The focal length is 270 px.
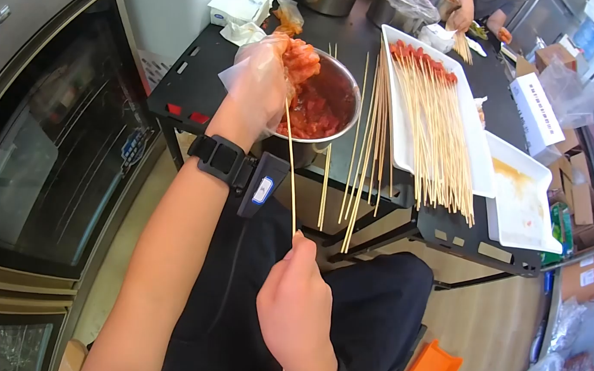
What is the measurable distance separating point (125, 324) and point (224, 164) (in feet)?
0.550

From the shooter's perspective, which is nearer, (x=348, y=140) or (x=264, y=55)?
(x=264, y=55)

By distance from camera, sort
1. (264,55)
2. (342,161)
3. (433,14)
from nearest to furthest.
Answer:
(264,55), (342,161), (433,14)

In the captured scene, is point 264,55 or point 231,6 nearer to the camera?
point 264,55

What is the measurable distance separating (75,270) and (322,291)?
69.0 cm

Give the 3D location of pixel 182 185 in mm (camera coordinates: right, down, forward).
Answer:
(-100, 1, 217)

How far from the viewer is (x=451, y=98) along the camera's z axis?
20.36 inches

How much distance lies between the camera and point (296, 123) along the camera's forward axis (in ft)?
1.119

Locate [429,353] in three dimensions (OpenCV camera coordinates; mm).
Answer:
(481, 597, 709)

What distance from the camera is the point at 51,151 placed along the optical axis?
0.346 meters

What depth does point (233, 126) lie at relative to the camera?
0.764 feet

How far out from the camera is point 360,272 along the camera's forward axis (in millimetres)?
408

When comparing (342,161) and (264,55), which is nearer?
(264,55)

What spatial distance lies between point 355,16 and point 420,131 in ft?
1.319

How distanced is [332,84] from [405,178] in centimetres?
19.9

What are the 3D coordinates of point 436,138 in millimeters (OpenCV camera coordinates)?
(266, -82, 444)

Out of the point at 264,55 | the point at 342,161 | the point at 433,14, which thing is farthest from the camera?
the point at 433,14

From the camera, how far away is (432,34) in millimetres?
584

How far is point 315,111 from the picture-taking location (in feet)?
1.293

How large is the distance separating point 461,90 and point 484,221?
30.9 cm

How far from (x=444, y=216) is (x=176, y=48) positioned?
0.642 m

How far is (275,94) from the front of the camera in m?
0.258

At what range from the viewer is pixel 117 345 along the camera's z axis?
0.147m
